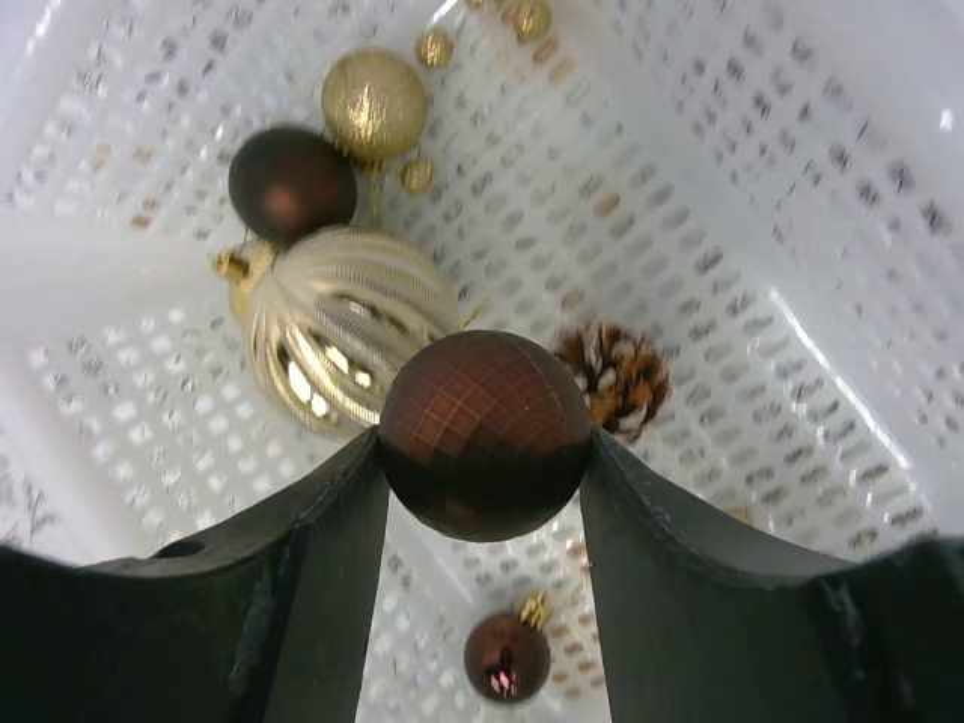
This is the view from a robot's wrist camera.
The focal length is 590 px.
If a person has spotted the frosted pine cone, is looking leftward in the picture the right advice for finding the gold glitter bauble at (372, 94)?
yes
Tearing strips off a print of this image starting at its bottom, which of the brown faceted bauble at (484, 428) or the gold glitter bauble at (372, 94) is torn away first?
the brown faceted bauble
Assuming they are the same real size, which would fill less of this camera's frame, the brown faceted bauble at (484, 428) or the frosted pine cone?
the frosted pine cone
To slide the gold glitter bauble at (372, 94) until it touches the frosted pine cone, which way, right or left, must the gold glitter bauble at (372, 94) be pushed as seen in the image?
right
